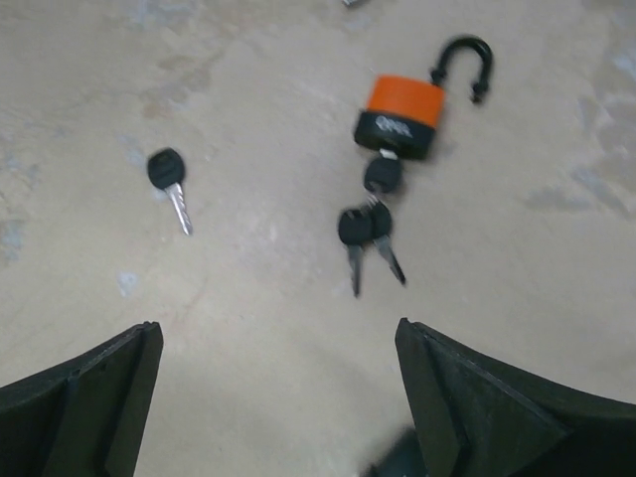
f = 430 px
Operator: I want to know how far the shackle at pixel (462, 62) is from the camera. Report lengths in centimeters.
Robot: 27.6
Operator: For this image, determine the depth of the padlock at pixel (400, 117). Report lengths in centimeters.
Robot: 25.3
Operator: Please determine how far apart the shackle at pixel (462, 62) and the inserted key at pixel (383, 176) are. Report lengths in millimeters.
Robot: 92
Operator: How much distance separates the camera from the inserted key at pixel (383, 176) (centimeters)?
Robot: 25.7
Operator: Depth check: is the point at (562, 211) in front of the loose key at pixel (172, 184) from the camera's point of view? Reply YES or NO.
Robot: YES
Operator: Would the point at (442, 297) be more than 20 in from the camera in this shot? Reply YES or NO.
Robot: NO
